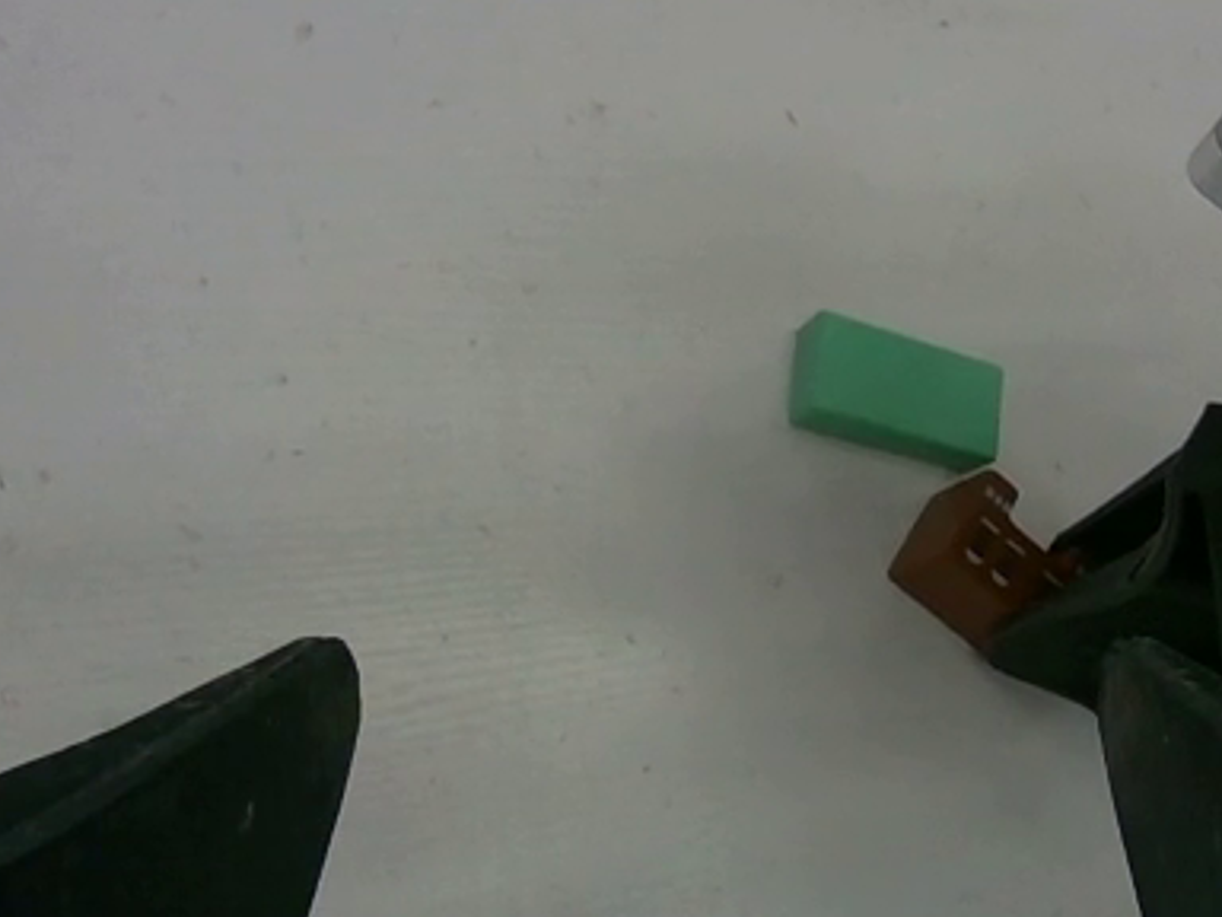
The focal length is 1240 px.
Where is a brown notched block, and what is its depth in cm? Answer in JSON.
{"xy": [972, 568], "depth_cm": 32.3}
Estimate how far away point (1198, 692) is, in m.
0.120
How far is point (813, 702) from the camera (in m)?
0.326
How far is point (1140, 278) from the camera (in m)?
0.419
